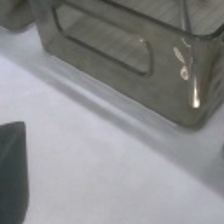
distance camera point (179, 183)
22.3 centimeters
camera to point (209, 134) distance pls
24.4 centimeters
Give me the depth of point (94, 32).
29.4 centimeters
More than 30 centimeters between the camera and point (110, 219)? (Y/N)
N
